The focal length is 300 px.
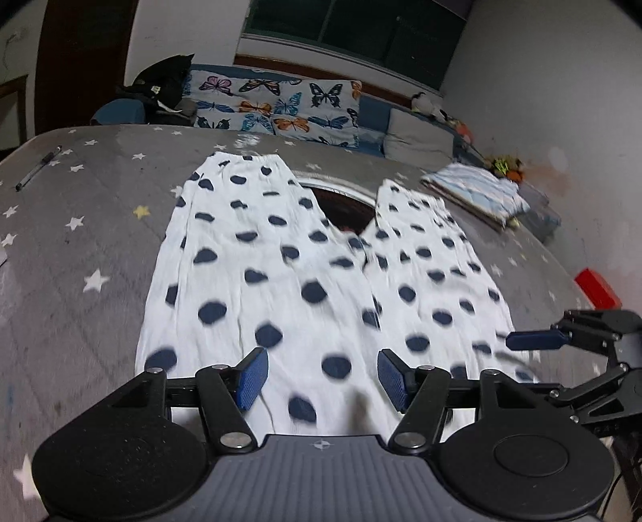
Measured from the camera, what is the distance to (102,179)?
0.932ft

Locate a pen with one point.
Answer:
(37, 168)

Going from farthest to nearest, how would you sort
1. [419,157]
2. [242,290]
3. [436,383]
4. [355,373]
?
[419,157], [242,290], [355,373], [436,383]

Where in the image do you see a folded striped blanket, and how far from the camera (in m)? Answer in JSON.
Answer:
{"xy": [478, 189], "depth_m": 0.544}

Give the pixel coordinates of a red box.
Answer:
(598, 287)

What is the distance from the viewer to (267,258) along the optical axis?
25.5 cm

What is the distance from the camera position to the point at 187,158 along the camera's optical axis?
0.38m

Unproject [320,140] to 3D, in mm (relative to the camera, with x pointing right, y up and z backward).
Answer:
(-18, 886, -1727)

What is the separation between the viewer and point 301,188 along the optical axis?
1.232ft

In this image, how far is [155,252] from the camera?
22.5 cm

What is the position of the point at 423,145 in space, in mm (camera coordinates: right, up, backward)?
(739, 1000, -1946)

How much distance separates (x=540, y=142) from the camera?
156.1 centimetres

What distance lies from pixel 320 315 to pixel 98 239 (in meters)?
0.21

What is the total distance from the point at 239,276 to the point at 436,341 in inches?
6.68

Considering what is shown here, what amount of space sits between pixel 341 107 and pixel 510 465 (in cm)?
203.1

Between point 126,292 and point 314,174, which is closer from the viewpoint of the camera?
point 126,292

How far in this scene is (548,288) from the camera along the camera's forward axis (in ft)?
1.34

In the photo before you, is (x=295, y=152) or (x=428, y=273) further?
(x=295, y=152)

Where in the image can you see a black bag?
(161, 84)

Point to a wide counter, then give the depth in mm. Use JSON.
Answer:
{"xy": [80, 281], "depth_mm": 177}

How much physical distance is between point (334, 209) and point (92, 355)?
314 mm

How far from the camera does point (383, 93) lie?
211.5 centimetres
